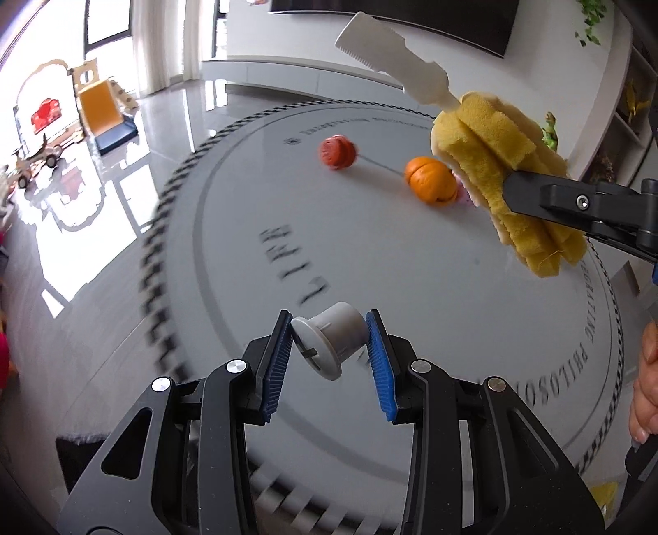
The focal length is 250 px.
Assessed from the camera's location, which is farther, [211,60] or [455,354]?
[211,60]

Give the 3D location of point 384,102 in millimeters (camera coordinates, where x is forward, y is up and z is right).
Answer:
(1167, 881, 296)

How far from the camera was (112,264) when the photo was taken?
59.1cm

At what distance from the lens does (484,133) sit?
92mm

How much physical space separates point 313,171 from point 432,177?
0.440ft

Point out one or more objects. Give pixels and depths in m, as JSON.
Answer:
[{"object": "round grey table", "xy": [411, 255], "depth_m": 0.216}, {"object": "short grey plastic spool", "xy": [331, 342], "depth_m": 0.092}]

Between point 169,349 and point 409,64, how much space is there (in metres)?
0.212

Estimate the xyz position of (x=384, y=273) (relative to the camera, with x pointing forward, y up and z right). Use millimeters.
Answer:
(199, -7, 43)

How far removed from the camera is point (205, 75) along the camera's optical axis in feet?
5.215

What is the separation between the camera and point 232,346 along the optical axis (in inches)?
5.69

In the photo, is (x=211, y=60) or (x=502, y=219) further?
(x=211, y=60)

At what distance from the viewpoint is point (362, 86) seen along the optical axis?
115.8 cm

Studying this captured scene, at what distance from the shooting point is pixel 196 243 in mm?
191

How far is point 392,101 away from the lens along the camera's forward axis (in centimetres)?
114.1

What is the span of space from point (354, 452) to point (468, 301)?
149 mm

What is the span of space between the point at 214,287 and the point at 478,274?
0.750ft

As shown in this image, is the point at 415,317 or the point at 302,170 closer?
the point at 415,317

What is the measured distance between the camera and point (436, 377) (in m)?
0.068
